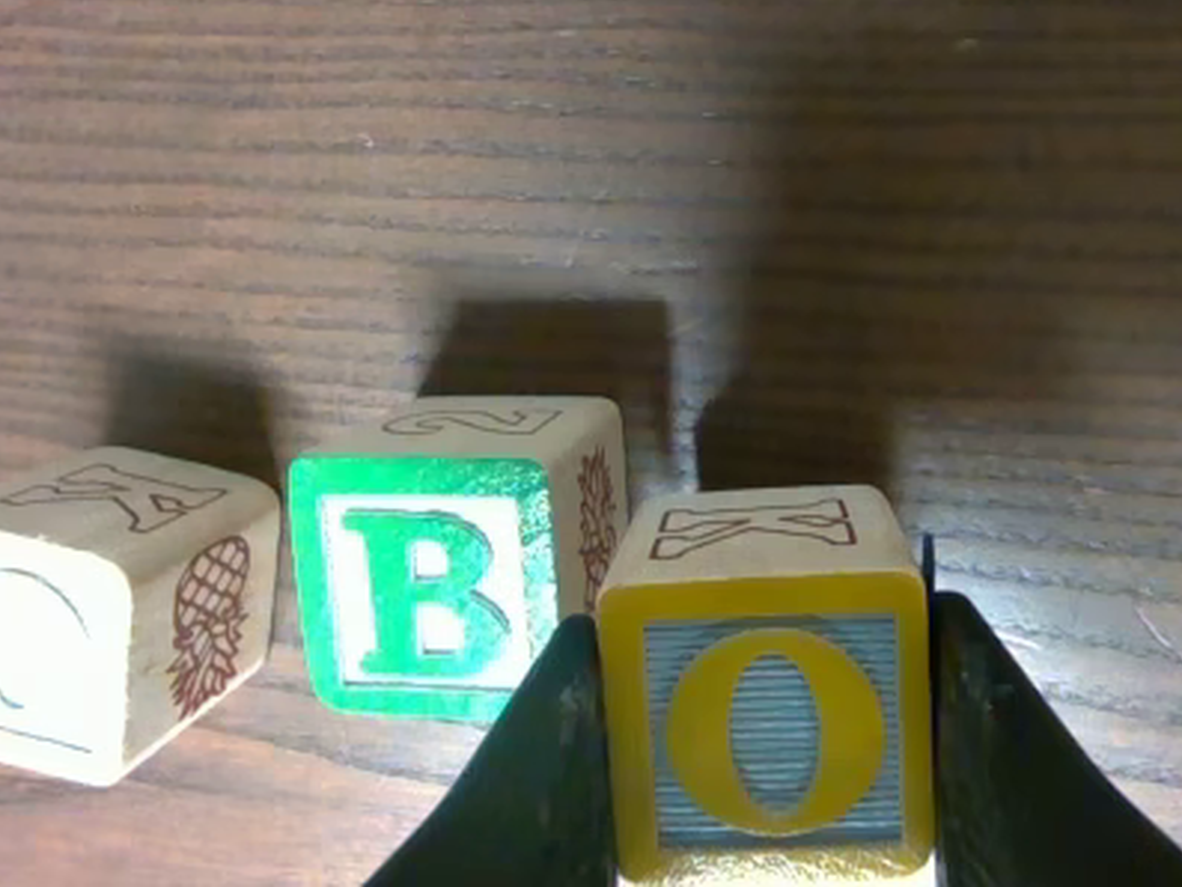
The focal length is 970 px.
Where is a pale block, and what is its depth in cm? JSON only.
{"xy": [84, 575], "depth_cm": 11.1}
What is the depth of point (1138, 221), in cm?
11.7
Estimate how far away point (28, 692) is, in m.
0.115
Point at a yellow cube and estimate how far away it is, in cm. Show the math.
Pixel: (760, 602)
Opposite edges: (605, 689), (926, 679)
Size in the image = √((926 − 605)² + (689 − 679)²) = 321 px
Actual size ≈ 2.8 cm
Depth = focal length × actual size ÷ size in the image = 970 × 2.8 ÷ 321 = 8.5 cm
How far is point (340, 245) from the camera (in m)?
0.132
